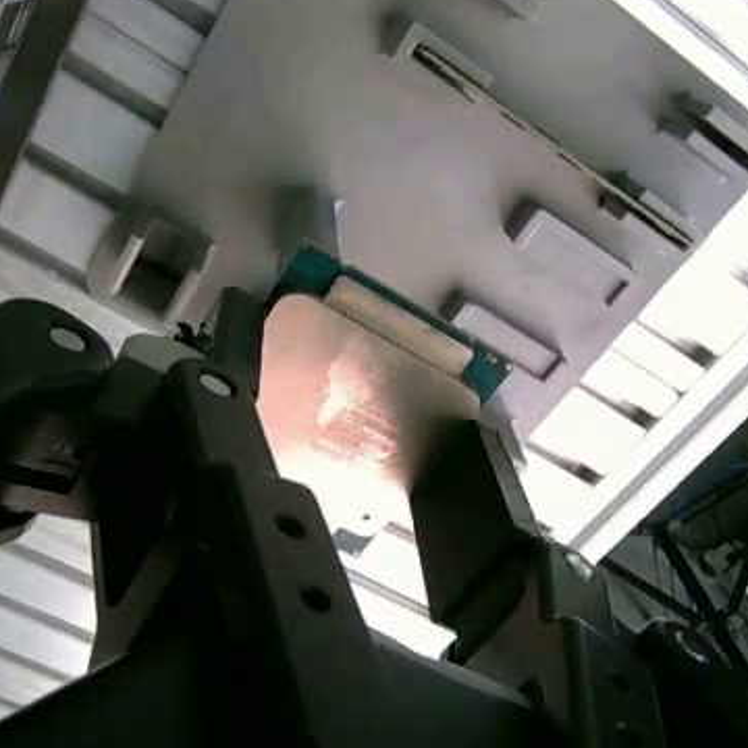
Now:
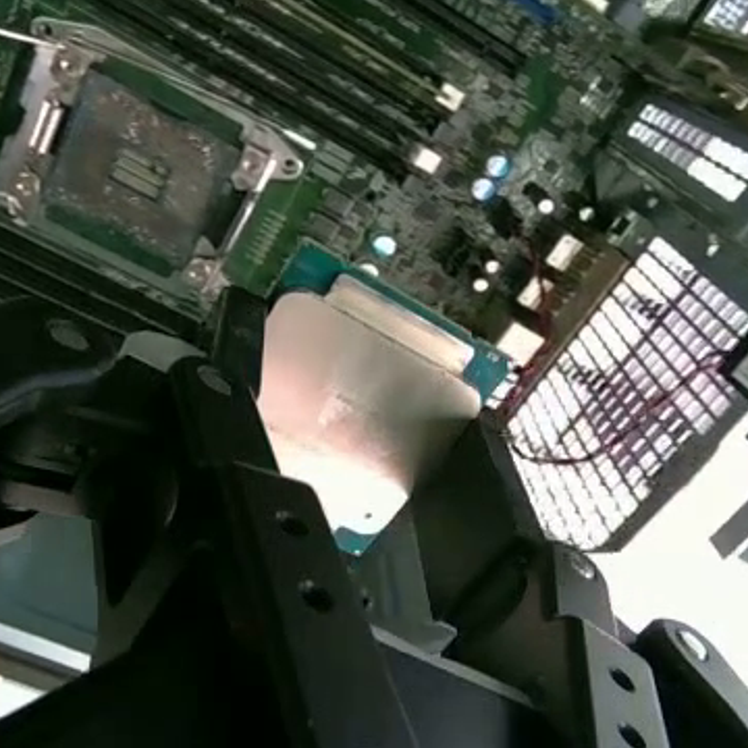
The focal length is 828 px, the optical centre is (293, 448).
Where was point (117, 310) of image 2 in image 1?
out of view
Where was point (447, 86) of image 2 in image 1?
out of view
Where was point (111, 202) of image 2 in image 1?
out of view
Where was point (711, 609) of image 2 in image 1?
hidden
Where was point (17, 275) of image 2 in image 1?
out of view
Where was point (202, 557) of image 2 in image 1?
on the gripper
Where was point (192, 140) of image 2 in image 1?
out of view
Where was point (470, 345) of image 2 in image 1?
moved
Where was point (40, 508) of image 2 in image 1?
on the gripper
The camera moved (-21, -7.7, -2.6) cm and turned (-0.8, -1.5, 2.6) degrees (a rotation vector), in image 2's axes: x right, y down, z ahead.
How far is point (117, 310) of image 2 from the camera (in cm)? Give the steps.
Match in image 1: out of view, so can't triangulate
Depth by eye ≈ 33.0 cm
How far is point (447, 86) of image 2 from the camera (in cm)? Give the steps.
Match in image 1: out of view, so can't triangulate
Depth by eye ≈ 27.0 cm
